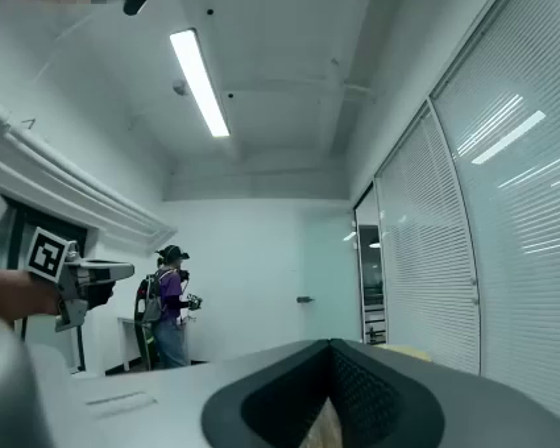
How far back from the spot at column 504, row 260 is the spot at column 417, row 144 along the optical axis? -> 0.70m.
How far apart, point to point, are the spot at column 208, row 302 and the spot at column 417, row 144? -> 3.00m.
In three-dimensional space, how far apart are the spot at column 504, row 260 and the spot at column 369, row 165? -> 1.76m.
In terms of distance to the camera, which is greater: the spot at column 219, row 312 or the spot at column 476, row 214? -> The spot at column 219, row 312.
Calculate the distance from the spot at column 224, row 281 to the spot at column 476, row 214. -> 2.81m.
